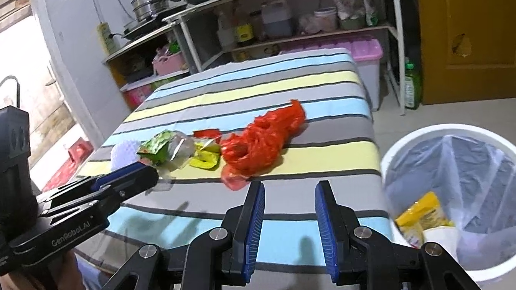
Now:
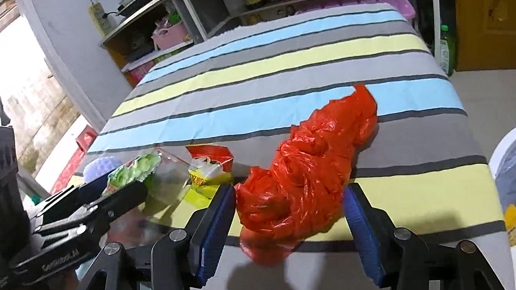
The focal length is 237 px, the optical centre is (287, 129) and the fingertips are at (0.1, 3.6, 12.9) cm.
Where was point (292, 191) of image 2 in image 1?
[249, 141]
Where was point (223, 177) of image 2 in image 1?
[215, 146]
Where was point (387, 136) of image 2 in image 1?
[310, 129]
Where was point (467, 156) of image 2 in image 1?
[357, 137]
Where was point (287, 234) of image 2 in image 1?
[246, 165]
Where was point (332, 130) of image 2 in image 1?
[273, 119]
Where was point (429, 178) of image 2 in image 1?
[329, 148]
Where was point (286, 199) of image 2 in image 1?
[246, 144]
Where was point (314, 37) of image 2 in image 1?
[282, 74]
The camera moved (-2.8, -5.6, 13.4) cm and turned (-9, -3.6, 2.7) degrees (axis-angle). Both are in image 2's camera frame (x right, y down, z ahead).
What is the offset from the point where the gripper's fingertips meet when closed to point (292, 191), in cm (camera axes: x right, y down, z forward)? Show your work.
In image 1: (249, 141)
Lens distortion: small
With the camera's turn undone = (249, 141) rotated by (9, 3.6, -2.7) degrees = (264, 105)
Parallax in y = 105 − 191 = -86 px
Pixels from centre = 105 − 129 = -24 px
Depth = (focal length × move down − pixels from centre × move ahead) ÷ parallax = (237 × (-5.6) − (-24) × 13.4) ÷ (-86) = (-1327.2 − (-321.6)) ÷ (-86) = -1005.6 ÷ (-86) = 11.7 cm
Right of the camera = (x − centre x) × depth ÷ focal length = (292 − 287) × 11.7 ÷ 237 = 0.2 cm
Down from the camera = (y − centre y) × depth ÷ focal length = (191 − 129) × 11.7 ÷ 237 = 3.1 cm
From the fingertips = (right, down, depth) − fingertips = (0.2, 3.1, 11.7) − (0.1, 3.6, 12.9) = (0.1, -0.5, -1.2) cm
Between the fingers? yes
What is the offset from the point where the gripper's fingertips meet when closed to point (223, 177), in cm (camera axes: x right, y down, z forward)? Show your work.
In image 1: (215, 146)
Lens distortion: small
With the camera's turn undone = (215, 146) rotated by (9, 3.6, -2.7) degrees = (231, 112)
Parallax in y = 112 − 177 = -65 px
Pixels from centre = 112 − 129 = -17 px
Depth = (focal length × move down − pixels from centre × move ahead) ÷ parallax = (237 × (-5.6) − (-17) × 13.4) ÷ (-65) = (-1327.2 − (-227.8)) ÷ (-65) = -1099.4 ÷ (-65) = 16.9 cm
Right of the camera ≈ -4.8 cm
Down from the camera ≈ 3.5 cm
From the fingertips = (right, down, depth) − fingertips = (-4.8, 3.5, 16.9) − (0.1, 3.6, 12.9) = (-4.9, -0.1, 4.0) cm
Between the fingers? no
